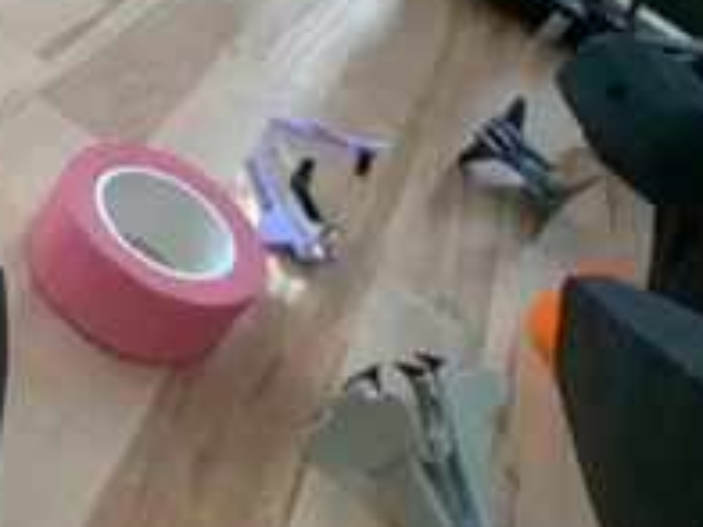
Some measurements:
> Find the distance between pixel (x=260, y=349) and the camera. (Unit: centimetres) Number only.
34.3
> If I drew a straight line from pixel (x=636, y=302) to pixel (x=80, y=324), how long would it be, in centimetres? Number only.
22.2
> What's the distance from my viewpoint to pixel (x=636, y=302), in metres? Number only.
0.103
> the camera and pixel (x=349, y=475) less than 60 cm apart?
yes
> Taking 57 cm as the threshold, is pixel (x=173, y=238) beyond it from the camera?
no
